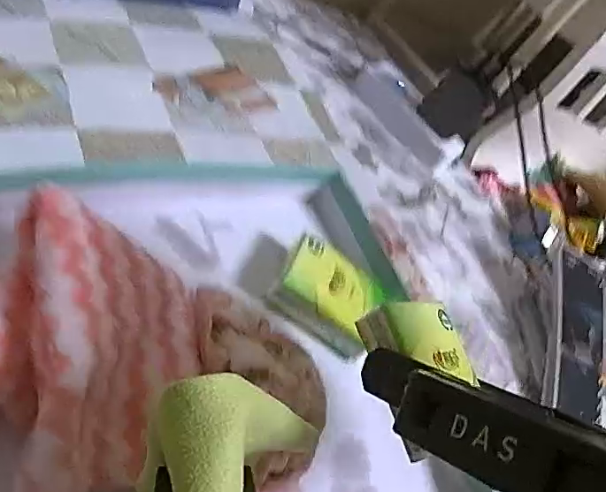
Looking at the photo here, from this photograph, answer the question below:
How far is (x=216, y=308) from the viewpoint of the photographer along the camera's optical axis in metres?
0.246

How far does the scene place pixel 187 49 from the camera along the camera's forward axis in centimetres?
40.7

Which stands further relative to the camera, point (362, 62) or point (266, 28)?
point (362, 62)

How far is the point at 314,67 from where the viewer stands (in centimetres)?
49.9

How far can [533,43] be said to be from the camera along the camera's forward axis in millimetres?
530

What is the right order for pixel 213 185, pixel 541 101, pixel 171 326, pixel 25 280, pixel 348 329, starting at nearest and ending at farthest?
pixel 25 280 < pixel 171 326 < pixel 348 329 < pixel 213 185 < pixel 541 101

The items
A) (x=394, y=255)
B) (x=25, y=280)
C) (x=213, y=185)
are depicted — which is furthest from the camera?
(x=394, y=255)

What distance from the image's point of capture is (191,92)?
14.85 inches

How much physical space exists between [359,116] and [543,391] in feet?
0.917

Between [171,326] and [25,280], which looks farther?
[171,326]

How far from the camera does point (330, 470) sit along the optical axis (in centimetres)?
25.4

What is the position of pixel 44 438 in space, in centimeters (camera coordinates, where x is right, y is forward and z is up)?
(-8.8, 16.1, -6.5)

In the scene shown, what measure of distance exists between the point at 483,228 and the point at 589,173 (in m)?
0.241

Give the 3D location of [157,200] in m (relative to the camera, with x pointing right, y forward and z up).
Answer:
(-0.079, 0.294, 0.027)

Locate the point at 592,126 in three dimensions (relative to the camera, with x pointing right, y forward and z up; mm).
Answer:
(382, 631, 168)

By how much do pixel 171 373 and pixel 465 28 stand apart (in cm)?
82.3

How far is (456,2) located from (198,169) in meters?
0.654

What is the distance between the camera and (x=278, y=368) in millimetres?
238

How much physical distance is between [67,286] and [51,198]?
0.040 metres

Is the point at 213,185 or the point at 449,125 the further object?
the point at 449,125

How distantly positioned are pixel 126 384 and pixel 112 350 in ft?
0.059

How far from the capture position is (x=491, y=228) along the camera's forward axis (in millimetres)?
503

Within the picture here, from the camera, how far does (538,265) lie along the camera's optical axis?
504 mm
